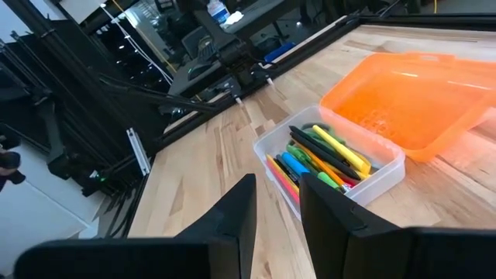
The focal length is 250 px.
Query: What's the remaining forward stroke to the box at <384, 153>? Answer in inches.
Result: approximately 6.7 in
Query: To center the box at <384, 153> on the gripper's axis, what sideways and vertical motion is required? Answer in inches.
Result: 5.6 in right, 2.4 in down
